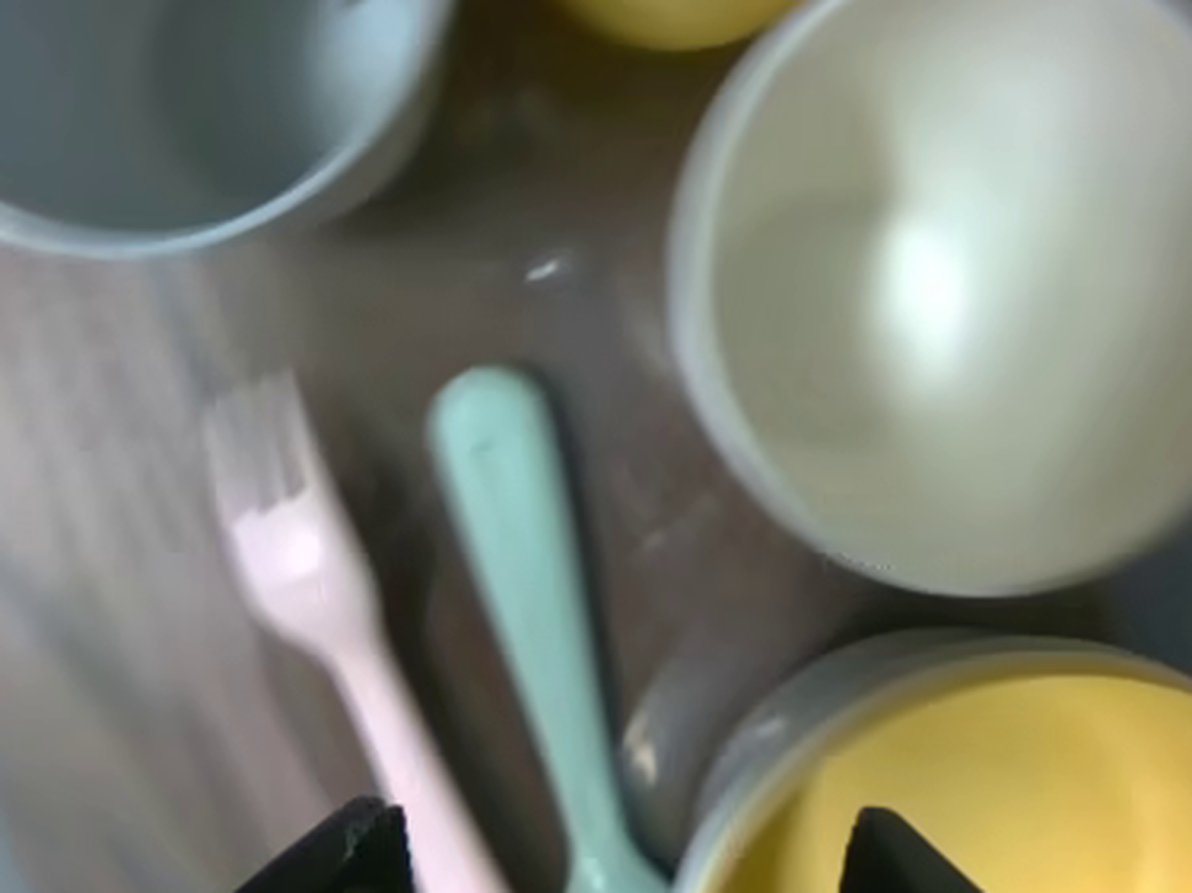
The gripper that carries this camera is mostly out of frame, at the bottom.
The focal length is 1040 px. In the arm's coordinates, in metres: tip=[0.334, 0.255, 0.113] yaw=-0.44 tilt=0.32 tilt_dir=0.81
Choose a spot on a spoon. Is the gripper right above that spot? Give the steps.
Spoon: pixel (491, 424)
Where the gripper would land: (558, 616)
Gap right in the image ≈ -0.013 m
Gap up in the image ≈ 0.037 m
Image right, in the arm's axes = (cos(yaw), sin(yaw)) = (cos(-0.44), sin(-0.44)) = (0.905, -0.426)
Image up, in the arm's axes = (-sin(yaw), cos(yaw)) = (0.426, 0.905)
Move = gap right × image right + gap up × image up = -0.013 × (0.905, -0.426) + 0.037 × (0.426, 0.905) = (0.004, 0.039) m
Target = tip + move = (0.334, 0.255) + (0.004, 0.039) = (0.338, 0.294) m
Distance to move = √(0.004² + 0.039²) = 0.039 m
Lined up (within 0.02 m)? 0.039 ≥ 0.02, so no
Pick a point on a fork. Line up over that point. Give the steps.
Fork: pixel (300, 564)
Where the gripper would land: (558, 616)
Gap right in the image ≈ -0.052 m
Gap up in the image ≈ 0.009 m
Image right, in the arm's axes = (cos(yaw), sin(yaw)) = (cos(-0.44), sin(-0.44)) = (0.905, -0.426)
Image up, in the arm's axes = (-sin(yaw), cos(yaw)) = (0.426, 0.905)
Move = gap right × image right + gap up × image up = -0.052 × (0.905, -0.426) + 0.009 × (0.426, 0.905) = (-0.043, 0.030) m
Target = tip + move = (0.334, 0.255) + (-0.043, 0.030) = (0.291, 0.285) m
Distance to move = √((-0.043)² + 0.030²) = 0.052 m
Already lined up (within 0.02 m)? 0.052 ≥ 0.02, so no
